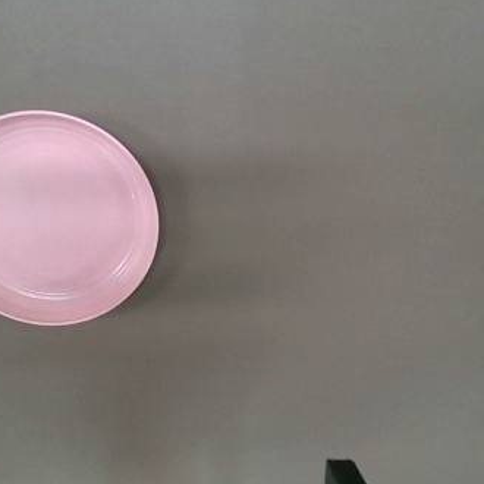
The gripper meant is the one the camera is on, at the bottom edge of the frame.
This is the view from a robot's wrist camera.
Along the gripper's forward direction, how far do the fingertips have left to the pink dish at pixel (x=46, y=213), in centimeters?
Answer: 35.7
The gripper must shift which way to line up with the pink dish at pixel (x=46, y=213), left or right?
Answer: left
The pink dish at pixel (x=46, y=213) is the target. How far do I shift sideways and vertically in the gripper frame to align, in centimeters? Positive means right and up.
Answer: (-12.5, 7.1)
